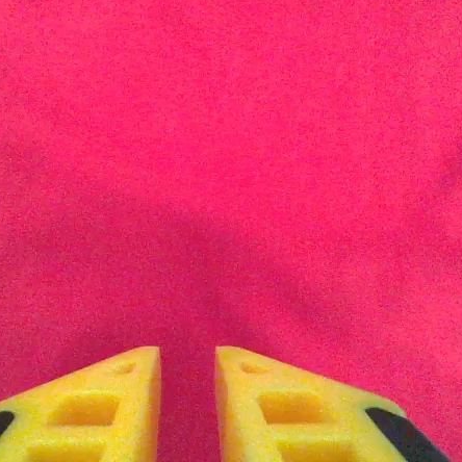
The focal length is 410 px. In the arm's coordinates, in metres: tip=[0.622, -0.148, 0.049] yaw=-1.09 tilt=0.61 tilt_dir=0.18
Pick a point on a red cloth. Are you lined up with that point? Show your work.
Red cloth: at (222, 150)
Spot straight below the gripper: (175, 353)
Error right in the image ≈ 0.013 m
Error up in the image ≈ 0.054 m
Image right, in the arm's axes = (cos(yaw), sin(yaw)) = (cos(-1.09), sin(-1.09)) = (0.462, -0.887)
Image up, in the arm's axes = (-sin(yaw), cos(yaw)) = (0.887, 0.462)
Move = error right · image right + error up · image up = 0.013 · (0.462, -0.887) + 0.054 · (0.887, 0.462) = (0.054, 0.013) m
New position = tip + move = (0.622, -0.148) + (0.054, 0.013) = (0.676, -0.135) m
Distance to move = √(0.054² + 0.013²) = 0.056 m
Lined up (within 0.02 m)? 0.056 ≥ 0.02, so no
